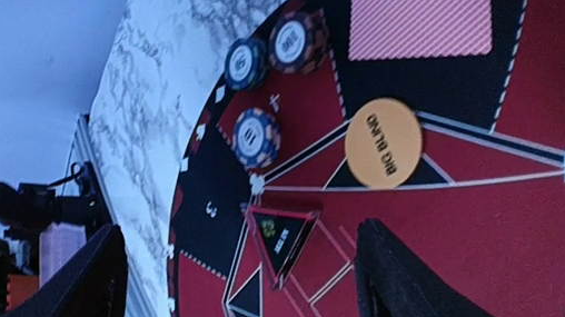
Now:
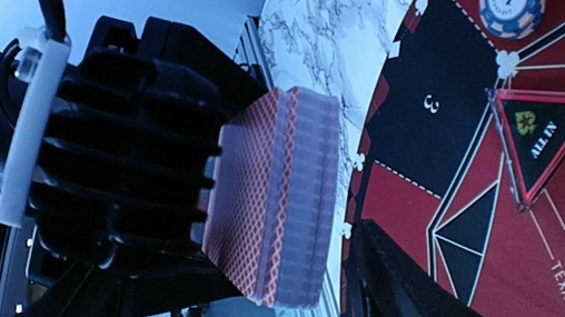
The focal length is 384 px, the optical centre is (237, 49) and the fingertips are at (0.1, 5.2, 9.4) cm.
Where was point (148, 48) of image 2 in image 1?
out of view
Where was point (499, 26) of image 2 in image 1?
[245, 160]
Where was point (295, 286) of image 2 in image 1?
out of view
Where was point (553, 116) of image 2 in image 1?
[285, 225]
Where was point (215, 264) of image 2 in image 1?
out of view
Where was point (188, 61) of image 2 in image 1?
[9, 214]
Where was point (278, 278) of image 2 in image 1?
out of view
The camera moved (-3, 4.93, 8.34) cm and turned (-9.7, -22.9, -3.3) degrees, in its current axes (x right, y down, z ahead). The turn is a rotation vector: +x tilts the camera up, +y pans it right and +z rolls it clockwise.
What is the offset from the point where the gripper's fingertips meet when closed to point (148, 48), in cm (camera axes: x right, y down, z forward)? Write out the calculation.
Same point in image 1: out of view, so can't triangulate
Depth by eye ≈ 13.4 cm
Right of the camera = (x − centre x) × depth / focal length = (148 − 237) × 13.4 / 384 = -3.1 cm
Down from the camera = (y − centre y) × depth / focal length = (48 − 49) × 13.4 / 384 = 0.0 cm
From the fingertips = (right, down, depth) − fingertips = (-3.1, 0.0, 13.4) − (0.1, 5.2, 9.4) = (-3.2, -5.2, 4.0) cm
Would closing now pinch that exact spot? no
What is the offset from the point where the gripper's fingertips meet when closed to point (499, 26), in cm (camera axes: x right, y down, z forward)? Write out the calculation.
Same point in image 1: (245, 160)
Lens distortion: too large to triangulate
Depth by eye ≈ 16.8 cm
Right of the camera ≈ 13.7 cm
Down from the camera ≈ -1.2 cm
From the fingertips = (right, down, depth) − fingertips = (13.7, -1.2, 16.8) − (0.1, 5.2, 9.4) = (13.6, -6.4, 7.4) cm
Would closing now pinch that exact spot? no
